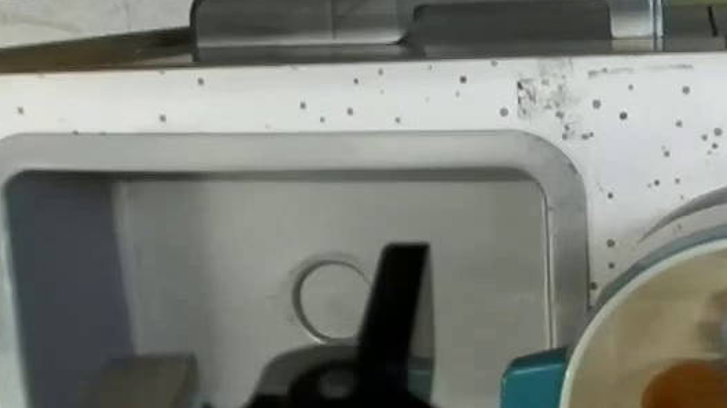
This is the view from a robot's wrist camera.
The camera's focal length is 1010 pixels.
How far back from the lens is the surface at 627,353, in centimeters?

32 centimeters

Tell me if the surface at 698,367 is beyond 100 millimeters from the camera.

yes

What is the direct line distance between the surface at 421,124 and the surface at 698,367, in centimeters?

14 centimeters

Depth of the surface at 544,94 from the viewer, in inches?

14 inches

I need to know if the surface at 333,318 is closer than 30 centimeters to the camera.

no

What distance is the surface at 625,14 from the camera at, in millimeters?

457 millimeters

